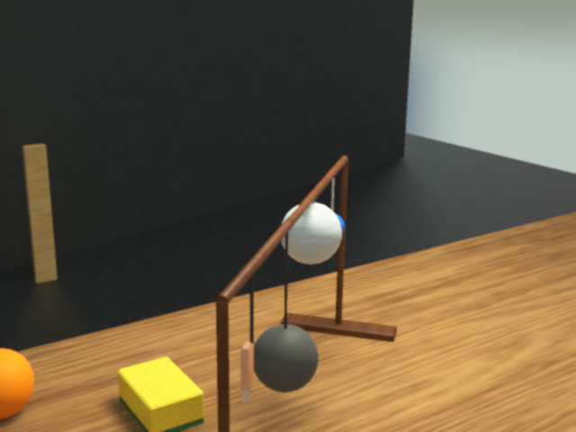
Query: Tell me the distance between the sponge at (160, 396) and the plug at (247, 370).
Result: ~22.6cm
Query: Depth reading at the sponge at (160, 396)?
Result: ~79.4cm
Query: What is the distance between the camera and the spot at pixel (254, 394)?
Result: ~87.5cm
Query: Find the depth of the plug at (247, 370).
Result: ~60.5cm
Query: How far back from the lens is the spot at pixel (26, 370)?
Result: ~81.4cm
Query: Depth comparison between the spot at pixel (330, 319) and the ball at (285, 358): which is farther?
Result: The spot at pixel (330, 319)
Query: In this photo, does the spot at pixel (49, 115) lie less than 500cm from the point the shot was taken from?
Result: Yep
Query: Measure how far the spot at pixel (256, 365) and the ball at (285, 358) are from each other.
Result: ~3.3cm
